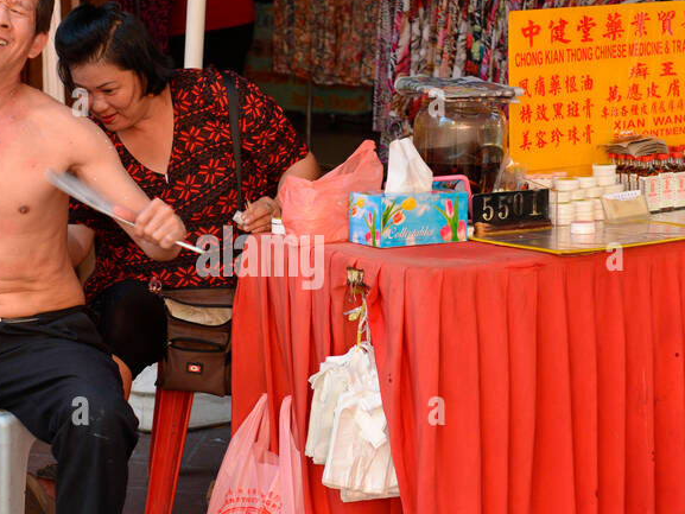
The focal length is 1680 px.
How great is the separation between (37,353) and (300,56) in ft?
18.5

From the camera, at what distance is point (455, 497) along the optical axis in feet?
13.6

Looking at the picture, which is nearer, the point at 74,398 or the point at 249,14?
the point at 74,398

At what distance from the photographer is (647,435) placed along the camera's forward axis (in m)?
4.44

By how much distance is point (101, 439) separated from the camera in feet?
13.5

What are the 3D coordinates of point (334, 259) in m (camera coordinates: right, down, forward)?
(-0.02, 0.01, 4.37)

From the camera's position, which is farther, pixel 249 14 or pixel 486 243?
pixel 249 14

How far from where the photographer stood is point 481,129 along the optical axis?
4.79m

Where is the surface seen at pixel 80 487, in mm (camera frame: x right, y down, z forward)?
(-652, 573, 4132)

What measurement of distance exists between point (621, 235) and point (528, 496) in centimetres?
74

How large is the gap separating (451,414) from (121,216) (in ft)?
3.41

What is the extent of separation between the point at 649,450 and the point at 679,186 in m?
0.84

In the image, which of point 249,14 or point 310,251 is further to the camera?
point 249,14

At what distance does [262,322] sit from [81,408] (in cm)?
67

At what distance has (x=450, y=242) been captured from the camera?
4.46m

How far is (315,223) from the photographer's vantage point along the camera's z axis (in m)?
4.52

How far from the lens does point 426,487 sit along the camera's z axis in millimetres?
4124

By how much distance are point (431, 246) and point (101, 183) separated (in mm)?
919

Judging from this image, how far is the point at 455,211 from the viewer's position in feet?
14.7

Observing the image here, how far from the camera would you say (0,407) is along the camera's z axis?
437 centimetres

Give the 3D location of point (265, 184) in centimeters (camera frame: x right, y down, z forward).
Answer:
(-24, -22, 518)
